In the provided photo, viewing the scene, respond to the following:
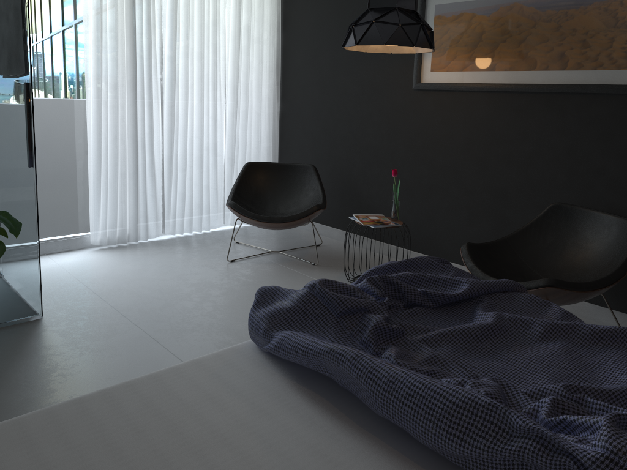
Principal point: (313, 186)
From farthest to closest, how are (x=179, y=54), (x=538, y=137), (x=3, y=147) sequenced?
1. (x=179, y=54)
2. (x=538, y=137)
3. (x=3, y=147)

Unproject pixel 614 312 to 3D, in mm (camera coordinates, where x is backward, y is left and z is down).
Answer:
(-3122, -1737, 726)

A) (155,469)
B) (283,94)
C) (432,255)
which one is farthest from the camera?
(283,94)

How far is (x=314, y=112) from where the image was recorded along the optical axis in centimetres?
491

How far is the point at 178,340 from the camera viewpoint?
109 inches

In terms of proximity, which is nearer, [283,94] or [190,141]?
[190,141]

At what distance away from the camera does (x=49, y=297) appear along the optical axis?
10.7 feet

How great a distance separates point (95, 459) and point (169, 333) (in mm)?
1661

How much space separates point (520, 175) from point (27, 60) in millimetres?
2937

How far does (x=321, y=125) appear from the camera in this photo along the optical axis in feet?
15.9

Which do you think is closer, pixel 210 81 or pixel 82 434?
pixel 82 434

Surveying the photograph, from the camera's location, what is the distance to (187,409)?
1.41m

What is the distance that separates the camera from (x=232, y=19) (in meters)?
4.81

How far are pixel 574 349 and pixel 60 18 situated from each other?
3.92 m

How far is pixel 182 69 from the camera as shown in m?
4.54

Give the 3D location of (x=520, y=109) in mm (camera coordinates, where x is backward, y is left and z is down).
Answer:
(-3455, -1320, -496)

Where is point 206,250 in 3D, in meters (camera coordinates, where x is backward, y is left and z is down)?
(-4.34, 0.86, 0.51)

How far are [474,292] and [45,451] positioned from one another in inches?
53.3

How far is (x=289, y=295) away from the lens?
5.83 feet

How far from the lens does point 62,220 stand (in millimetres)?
4182

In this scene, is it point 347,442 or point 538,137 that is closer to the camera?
point 347,442

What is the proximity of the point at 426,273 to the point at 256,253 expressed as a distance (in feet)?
7.90

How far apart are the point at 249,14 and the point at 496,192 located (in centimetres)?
269
